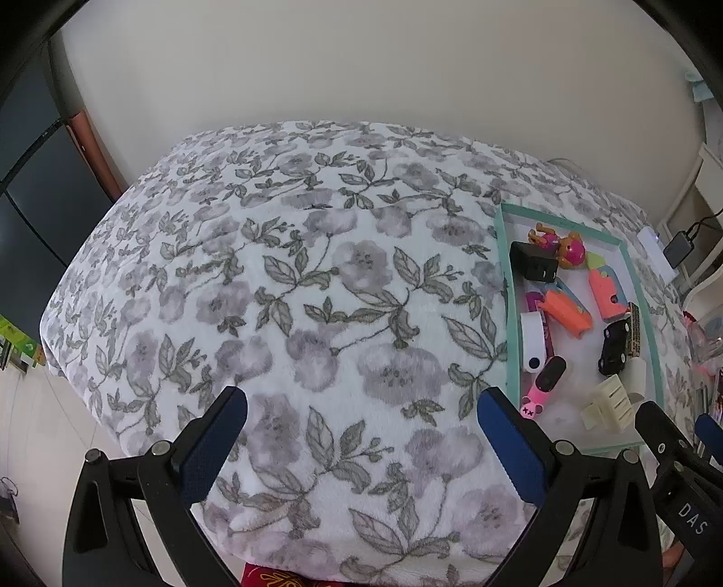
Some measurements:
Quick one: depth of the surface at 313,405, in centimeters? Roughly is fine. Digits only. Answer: 23
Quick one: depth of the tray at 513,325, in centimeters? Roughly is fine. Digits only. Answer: 23
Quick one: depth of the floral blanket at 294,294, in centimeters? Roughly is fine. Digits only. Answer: 29
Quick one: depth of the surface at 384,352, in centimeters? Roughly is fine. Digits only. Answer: 25
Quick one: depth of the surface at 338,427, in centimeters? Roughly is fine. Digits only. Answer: 22
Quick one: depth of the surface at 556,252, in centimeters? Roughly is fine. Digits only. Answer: 28
